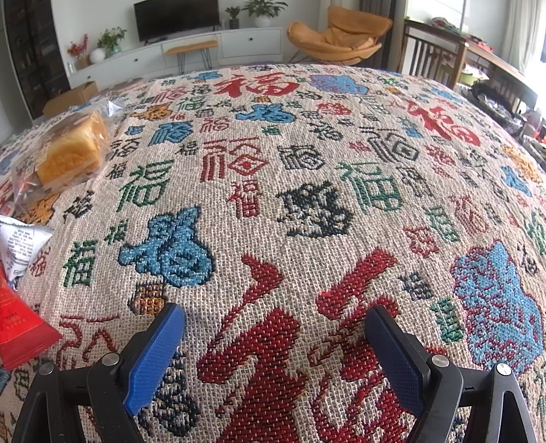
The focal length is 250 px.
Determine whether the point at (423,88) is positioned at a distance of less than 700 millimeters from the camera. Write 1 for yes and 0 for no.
1
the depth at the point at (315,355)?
Close to 98 millimeters.
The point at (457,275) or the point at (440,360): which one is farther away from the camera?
The point at (457,275) is farther.
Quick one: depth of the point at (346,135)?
It's roughly 221 millimeters from the lens.
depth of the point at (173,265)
Estimated at 129 millimeters.
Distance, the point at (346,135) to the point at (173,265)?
~185 millimeters
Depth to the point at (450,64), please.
Approximately 1184 millimeters.
